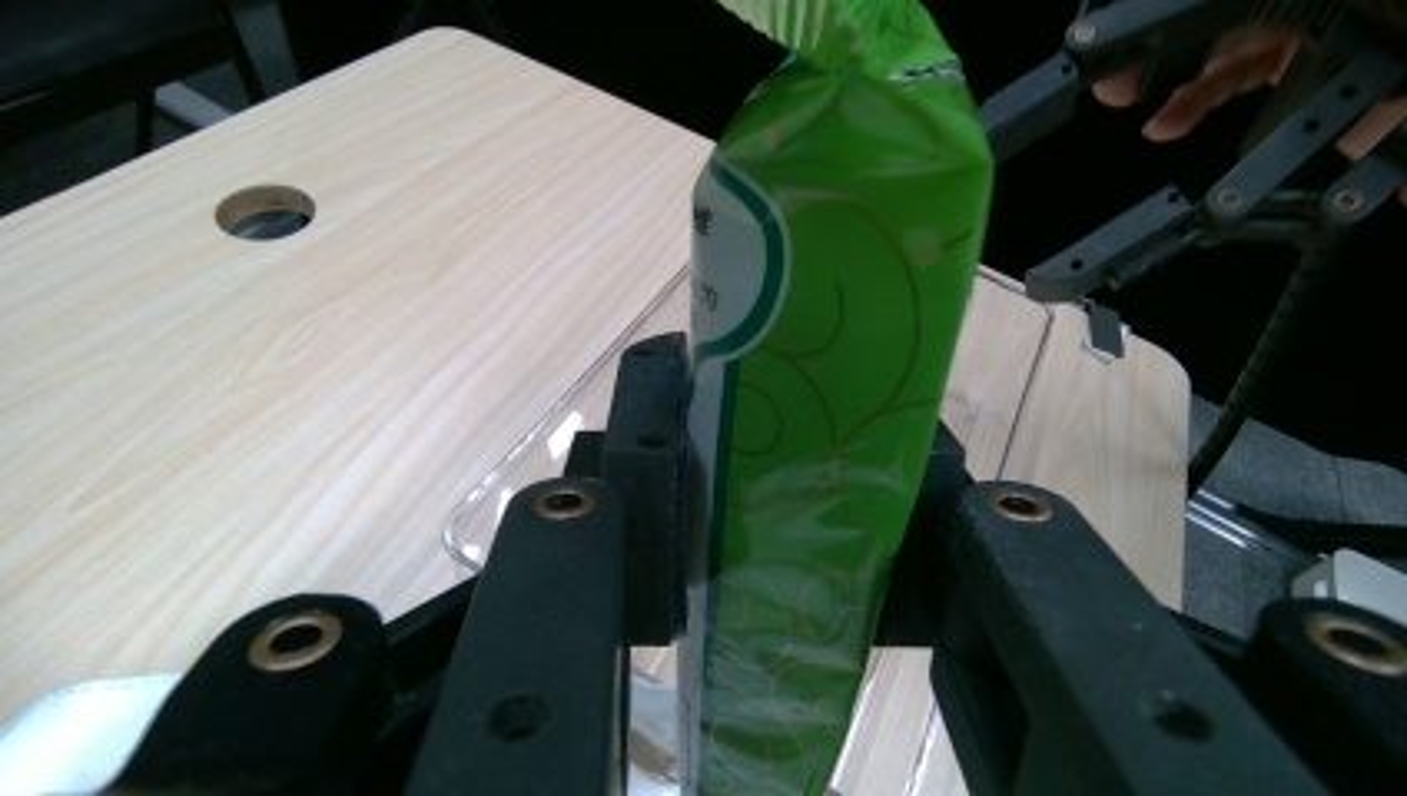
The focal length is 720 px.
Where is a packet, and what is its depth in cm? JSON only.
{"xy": [841, 190], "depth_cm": 5.8}
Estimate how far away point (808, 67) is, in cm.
6.1
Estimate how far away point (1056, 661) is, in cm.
5.6
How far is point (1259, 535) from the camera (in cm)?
121.4
